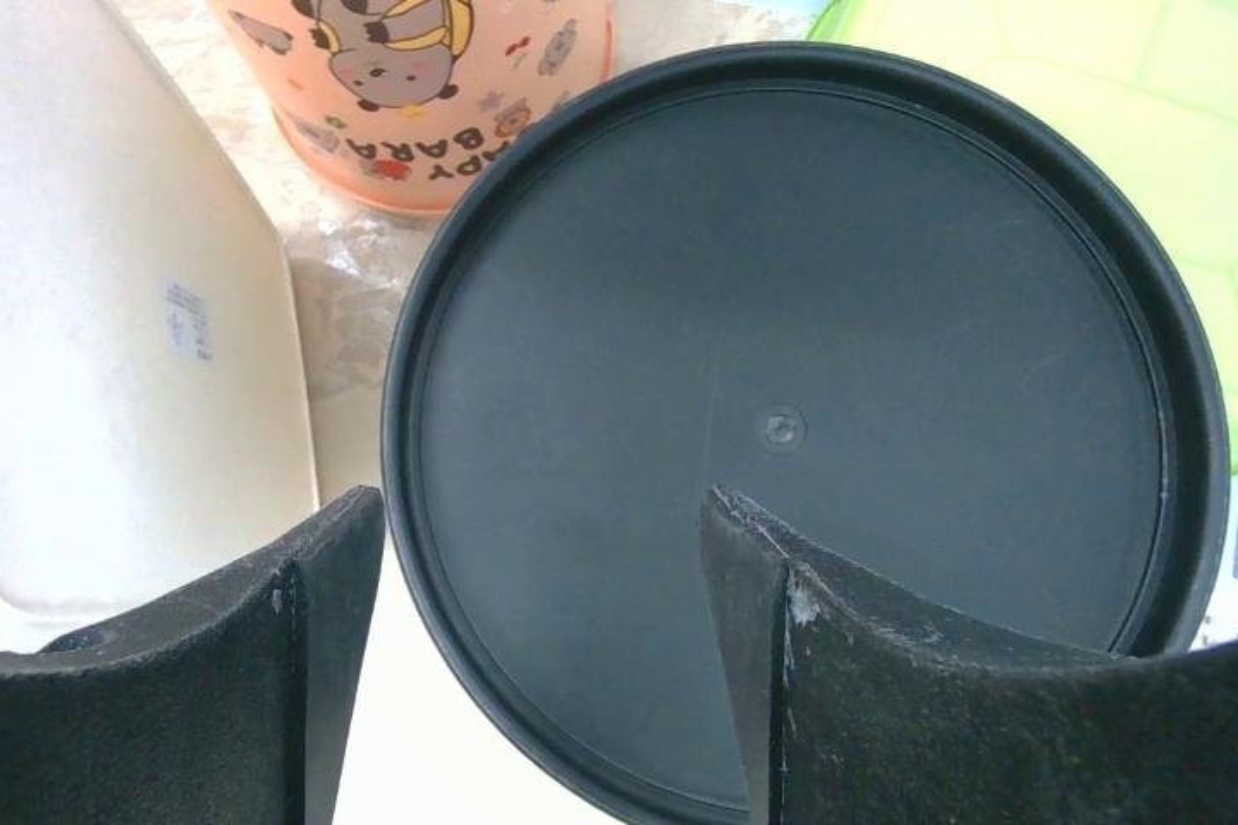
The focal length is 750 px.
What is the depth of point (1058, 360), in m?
0.218
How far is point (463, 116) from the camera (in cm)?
39.0
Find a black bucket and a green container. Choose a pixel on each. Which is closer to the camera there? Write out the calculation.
Black bucket: pixel (793, 284), depth ≈ 22.6 cm
Green container: pixel (1132, 69), depth ≈ 41.3 cm
Comparison: 22.6 < 41.3
Closer: black bucket
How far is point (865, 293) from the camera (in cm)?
22.5
